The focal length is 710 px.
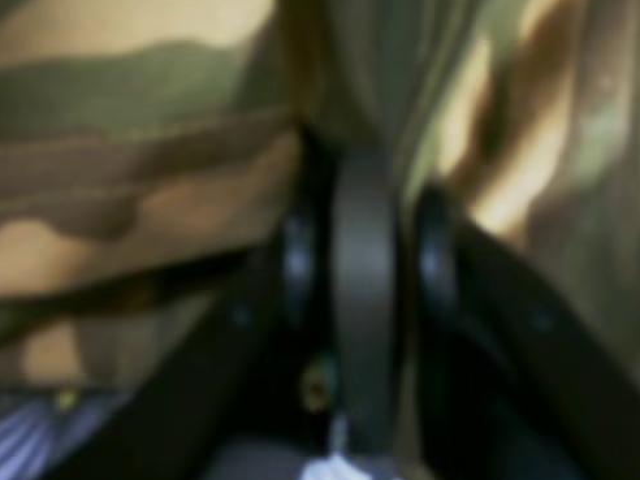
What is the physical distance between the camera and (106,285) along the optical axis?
0.343ft

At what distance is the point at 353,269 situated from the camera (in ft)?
0.302

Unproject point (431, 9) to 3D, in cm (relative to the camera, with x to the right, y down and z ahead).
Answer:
(1.5, -3.1, 9.6)

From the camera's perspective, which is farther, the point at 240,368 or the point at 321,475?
the point at 321,475

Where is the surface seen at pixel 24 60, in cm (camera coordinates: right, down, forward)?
(-3.8, -2.3, 9.7)

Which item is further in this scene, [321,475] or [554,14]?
[321,475]

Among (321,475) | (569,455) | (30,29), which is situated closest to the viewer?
(569,455)

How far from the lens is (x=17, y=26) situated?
3.83 inches

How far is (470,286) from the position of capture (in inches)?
3.48

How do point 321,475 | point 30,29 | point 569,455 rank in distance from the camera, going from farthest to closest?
point 321,475 > point 30,29 > point 569,455

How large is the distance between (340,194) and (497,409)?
35 mm

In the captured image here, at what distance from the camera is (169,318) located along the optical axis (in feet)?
0.355

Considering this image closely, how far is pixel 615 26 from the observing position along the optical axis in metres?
0.102

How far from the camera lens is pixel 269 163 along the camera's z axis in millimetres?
103

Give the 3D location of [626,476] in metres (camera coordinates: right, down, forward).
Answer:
(0.026, 0.020, 0.058)

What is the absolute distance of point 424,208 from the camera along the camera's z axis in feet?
0.319

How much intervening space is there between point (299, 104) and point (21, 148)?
37 millimetres

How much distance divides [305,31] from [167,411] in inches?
2.15

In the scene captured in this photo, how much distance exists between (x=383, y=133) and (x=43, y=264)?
0.050 metres

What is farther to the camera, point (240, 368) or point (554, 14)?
point (554, 14)

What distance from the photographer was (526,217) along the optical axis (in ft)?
0.364

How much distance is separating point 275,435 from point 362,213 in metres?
0.030
